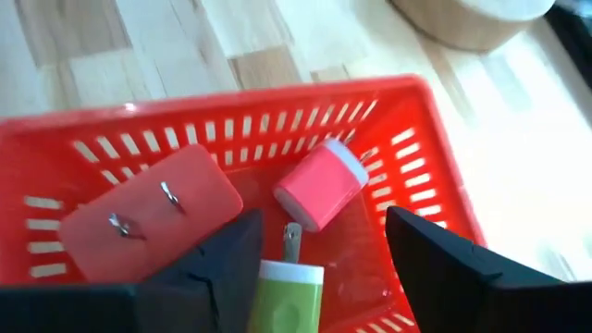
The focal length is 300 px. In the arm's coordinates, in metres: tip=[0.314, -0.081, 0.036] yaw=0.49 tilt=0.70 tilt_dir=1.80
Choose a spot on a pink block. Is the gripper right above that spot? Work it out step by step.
Pink block: pixel (326, 180)
Spot straight below the gripper: (316, 224)
Offset right in the picture ≈ 0.003 m
Offset up in the picture ≈ 0.019 m
Picture right, in the arm's axes = (cos(yaw), sin(yaw)) = (cos(0.49), sin(0.49)) = (0.882, 0.471)
Picture up, in the arm's axes = (-sin(yaw), cos(yaw)) = (-0.471, 0.882)
Move = offset right · picture right + offset up · picture up = 0.003 · (0.882, 0.471) + 0.019 · (-0.471, 0.882) = (-0.006, 0.018) m
New position = tip + move = (0.314, -0.081) + (-0.006, 0.018) = (0.308, -0.063) m
Length of the move = √((-0.006)² + 0.018²) = 0.019 m
Lined up (within 0.02 m)? 0.019 < 0.02, so yes
